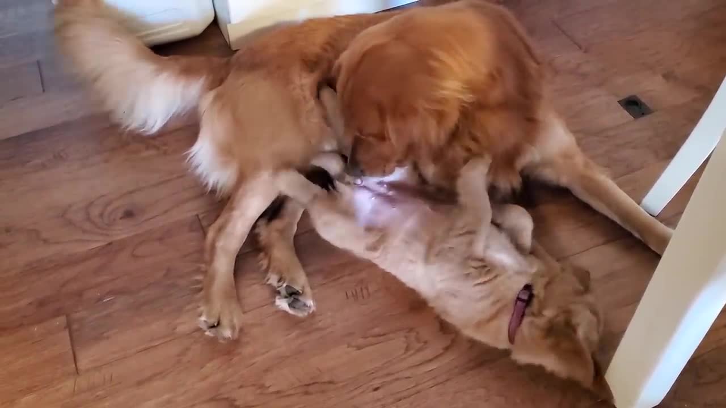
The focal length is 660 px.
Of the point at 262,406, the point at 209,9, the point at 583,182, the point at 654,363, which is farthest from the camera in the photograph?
the point at 209,9

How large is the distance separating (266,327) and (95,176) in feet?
2.13

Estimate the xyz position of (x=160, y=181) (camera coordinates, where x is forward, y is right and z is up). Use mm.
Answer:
(1721, -524, 60)

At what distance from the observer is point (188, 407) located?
1.34 metres

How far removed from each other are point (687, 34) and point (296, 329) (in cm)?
156

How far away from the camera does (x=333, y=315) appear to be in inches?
58.1

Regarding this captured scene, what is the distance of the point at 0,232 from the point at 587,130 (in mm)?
1530

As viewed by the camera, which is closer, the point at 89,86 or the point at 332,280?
the point at 332,280

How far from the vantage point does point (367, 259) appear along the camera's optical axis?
1567 millimetres

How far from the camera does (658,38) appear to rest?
2082mm

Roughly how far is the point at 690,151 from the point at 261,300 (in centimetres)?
101

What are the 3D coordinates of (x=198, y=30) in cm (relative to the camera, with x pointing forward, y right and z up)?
(205, -51, 53)

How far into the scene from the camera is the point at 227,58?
69.3 inches

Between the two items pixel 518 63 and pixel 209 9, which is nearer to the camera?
pixel 518 63

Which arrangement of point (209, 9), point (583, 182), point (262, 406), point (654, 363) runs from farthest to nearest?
point (209, 9) → point (583, 182) → point (262, 406) → point (654, 363)

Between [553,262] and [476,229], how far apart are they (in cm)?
21

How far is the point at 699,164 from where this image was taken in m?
1.47

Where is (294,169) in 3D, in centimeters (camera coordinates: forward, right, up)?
(157, -16, 8)

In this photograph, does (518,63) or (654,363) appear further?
(518,63)

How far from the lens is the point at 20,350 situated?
1.41 m

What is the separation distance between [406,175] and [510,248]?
0.29 meters

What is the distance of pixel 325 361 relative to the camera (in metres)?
1.40

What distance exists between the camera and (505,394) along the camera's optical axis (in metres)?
1.36
